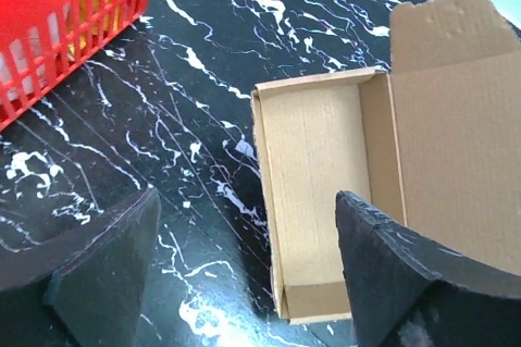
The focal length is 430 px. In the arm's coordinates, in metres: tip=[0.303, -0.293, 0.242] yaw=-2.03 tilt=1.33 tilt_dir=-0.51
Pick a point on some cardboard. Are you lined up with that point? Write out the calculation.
Cardboard: pixel (446, 139)
Going straight down, the gripper lands at: (182, 286)
Error right in the picture ~ 0.149 m
Error up in the picture ~ 0.077 m
Picture right, in the arm's axes = (cos(yaw), sin(yaw)) = (cos(-2.03), sin(-2.03)) = (-0.443, -0.896)
Picture up, in the arm's axes = (-sin(yaw), cos(yaw)) = (0.896, -0.443)
Move = error right * picture right + error up * picture up = 0.149 * (-0.443, -0.896) + 0.077 * (0.896, -0.443) = (0.003, -0.168) m
New position = tip + move = (0.303, -0.293) + (0.003, -0.168) = (0.306, -0.461) m
Length of the move = sqrt(0.003**2 + (-0.168)**2) = 0.168 m
Lined up (within 0.02 m)? 0.168 >= 0.02, so no
